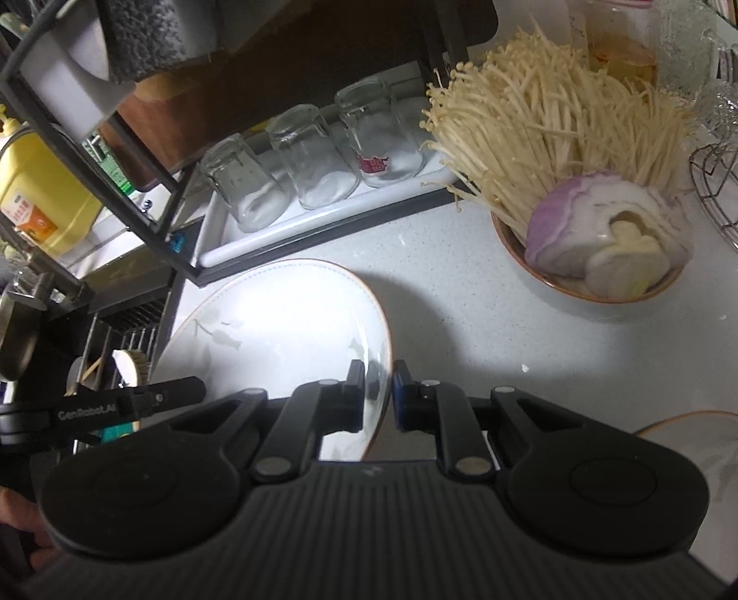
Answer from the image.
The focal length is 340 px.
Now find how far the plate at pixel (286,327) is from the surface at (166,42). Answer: 20.9 centimeters
